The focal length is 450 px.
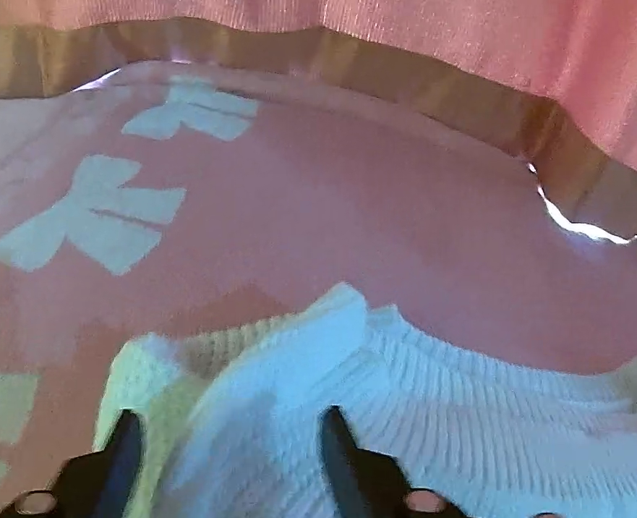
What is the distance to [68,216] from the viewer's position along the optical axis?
214 mm

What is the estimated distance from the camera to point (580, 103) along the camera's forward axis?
0.306m

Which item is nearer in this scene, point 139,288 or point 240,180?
point 139,288

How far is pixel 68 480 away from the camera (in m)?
0.071

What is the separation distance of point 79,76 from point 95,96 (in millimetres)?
23

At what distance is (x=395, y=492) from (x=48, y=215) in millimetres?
220

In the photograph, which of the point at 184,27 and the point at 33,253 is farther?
the point at 184,27

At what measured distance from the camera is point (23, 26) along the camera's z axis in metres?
0.250

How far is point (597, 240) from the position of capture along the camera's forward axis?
35.2 centimetres

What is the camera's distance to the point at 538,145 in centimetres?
35.7

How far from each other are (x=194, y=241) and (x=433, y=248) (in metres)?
0.146

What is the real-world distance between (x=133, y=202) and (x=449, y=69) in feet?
0.837

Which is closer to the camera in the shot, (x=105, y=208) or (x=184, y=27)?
(x=105, y=208)

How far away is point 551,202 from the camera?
36.1 cm

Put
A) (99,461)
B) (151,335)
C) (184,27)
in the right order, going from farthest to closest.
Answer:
(184,27), (151,335), (99,461)

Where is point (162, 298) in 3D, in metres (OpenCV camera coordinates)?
(-0.071, 0.018, 0.194)

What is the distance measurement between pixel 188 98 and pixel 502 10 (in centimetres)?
25.2

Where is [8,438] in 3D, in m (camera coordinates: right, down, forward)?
(-0.113, 0.066, 0.126)

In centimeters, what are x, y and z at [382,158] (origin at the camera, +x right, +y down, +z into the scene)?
(5.0, -7.6, 32.9)

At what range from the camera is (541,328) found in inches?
10.24

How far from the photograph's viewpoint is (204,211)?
0.800ft

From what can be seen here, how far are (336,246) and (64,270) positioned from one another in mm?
147

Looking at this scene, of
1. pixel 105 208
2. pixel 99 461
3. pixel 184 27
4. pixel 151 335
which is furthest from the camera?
pixel 184 27
